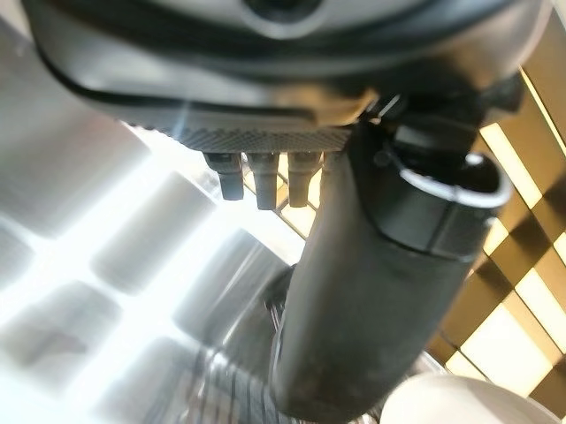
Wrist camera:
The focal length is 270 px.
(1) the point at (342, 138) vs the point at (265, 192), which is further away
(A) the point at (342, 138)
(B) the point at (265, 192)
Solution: (B)
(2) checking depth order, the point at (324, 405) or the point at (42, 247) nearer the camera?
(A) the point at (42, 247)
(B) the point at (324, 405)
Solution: (B)
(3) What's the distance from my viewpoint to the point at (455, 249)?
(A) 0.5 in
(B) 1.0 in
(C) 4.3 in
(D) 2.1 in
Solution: (D)
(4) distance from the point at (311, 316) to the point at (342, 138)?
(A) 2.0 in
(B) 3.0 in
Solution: (A)
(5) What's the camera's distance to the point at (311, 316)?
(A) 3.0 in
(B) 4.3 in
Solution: (A)
